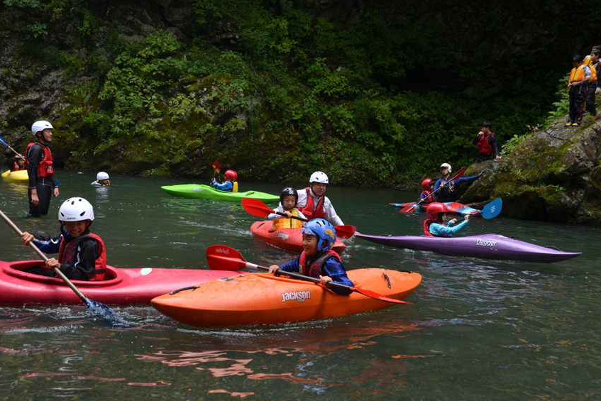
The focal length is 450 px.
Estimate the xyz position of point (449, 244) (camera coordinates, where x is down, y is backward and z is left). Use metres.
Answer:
(0.66, -6.72, -2.23)

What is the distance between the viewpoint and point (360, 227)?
875cm

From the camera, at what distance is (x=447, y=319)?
4050 millimetres

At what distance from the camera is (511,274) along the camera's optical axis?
5.79 meters

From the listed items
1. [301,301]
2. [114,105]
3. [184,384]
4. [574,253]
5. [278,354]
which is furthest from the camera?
[114,105]

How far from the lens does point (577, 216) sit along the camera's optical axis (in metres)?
9.96

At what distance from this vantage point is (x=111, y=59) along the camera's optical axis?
1679cm

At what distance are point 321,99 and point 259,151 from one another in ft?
13.8

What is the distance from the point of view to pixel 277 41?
61.8 ft

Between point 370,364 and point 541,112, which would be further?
point 541,112

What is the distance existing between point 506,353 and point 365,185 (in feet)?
45.3

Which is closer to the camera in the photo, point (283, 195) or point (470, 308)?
point (470, 308)

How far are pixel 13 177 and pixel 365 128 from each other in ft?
40.0

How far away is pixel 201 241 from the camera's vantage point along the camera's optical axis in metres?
6.73

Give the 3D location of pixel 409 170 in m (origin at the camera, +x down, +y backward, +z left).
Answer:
(-1.16, -17.50, -4.26)

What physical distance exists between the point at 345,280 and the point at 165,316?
1.58 m

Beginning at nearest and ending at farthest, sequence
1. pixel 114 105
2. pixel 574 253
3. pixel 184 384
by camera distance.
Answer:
1. pixel 184 384
2. pixel 574 253
3. pixel 114 105

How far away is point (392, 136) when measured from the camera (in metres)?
17.5

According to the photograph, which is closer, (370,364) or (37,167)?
(370,364)

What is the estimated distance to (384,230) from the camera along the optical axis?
868 cm

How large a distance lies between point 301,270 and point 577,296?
9.98 feet

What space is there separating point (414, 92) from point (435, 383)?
60.6ft

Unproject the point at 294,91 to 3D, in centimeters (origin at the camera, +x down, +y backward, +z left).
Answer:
(-442, -1805, 26)
